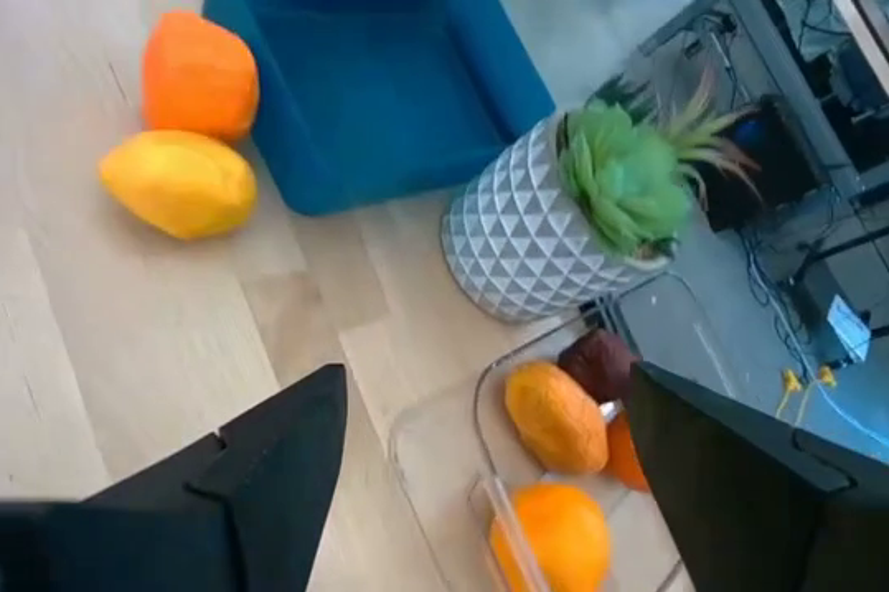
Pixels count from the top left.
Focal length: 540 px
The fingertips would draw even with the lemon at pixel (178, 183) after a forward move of 7.1 inches.
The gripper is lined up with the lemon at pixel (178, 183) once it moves 5.7 inches left and 0.5 inches up.
